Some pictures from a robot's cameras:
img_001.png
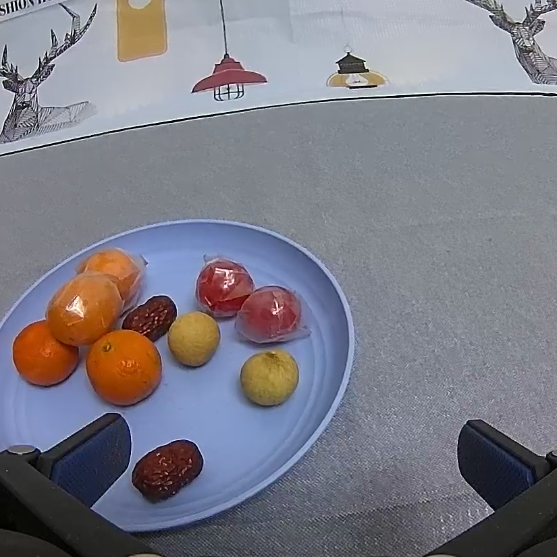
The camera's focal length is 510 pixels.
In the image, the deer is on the right.
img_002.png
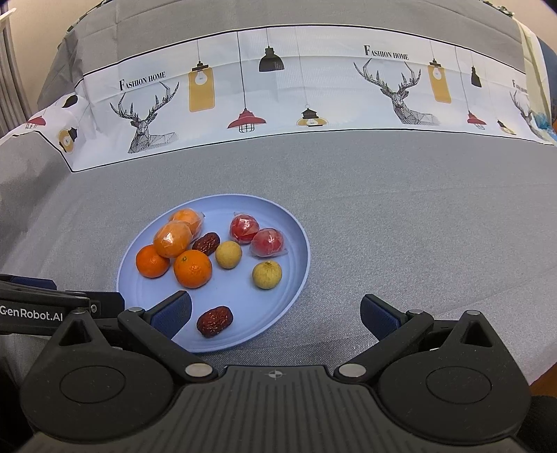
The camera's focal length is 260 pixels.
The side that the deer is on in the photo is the left.
